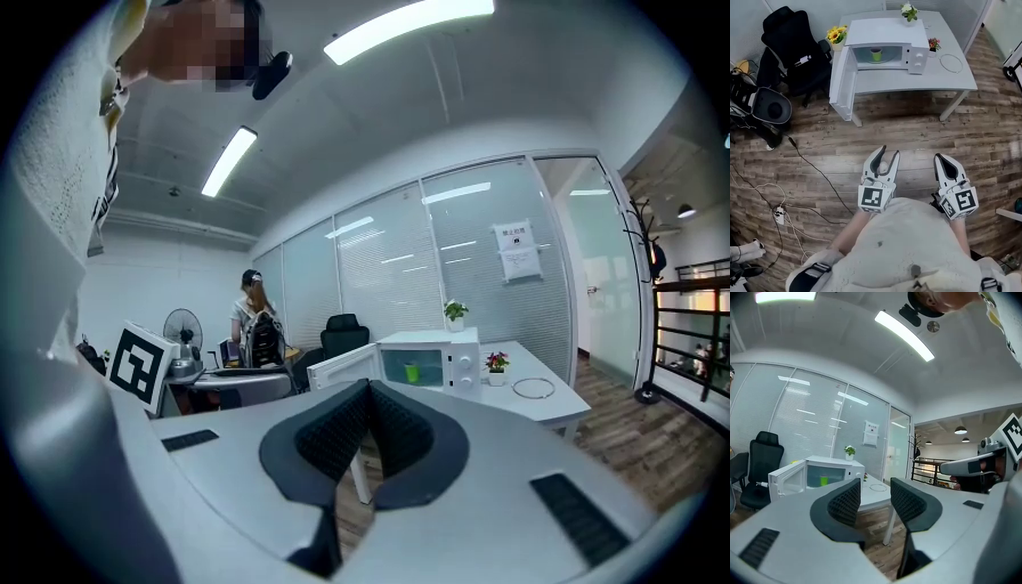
Camera distance of the point at <245, 215> (metres)?
Answer: 3.24m
For this image, is the cup near <412, 371> less than 1m away from the camera? Yes or no?
Answer: yes
How far away does the point at <297, 217> sit from the point where this was shot (metres)?
Answer: 2.52m
distance the cup near <412, 371> and the point at <443, 333>
Use metres.
Answer: 0.23m
Given the point at <443, 333> and the point at <484, 171>, return the one closer to the camera.
Answer: the point at <443, 333>
From where this photo was taken, how far away is the point at <360, 219> (metres)?
Answer: 1.94m
Could you estimate how far the point at <489, 265> is from the camera (metres)?
Answer: 1.28m
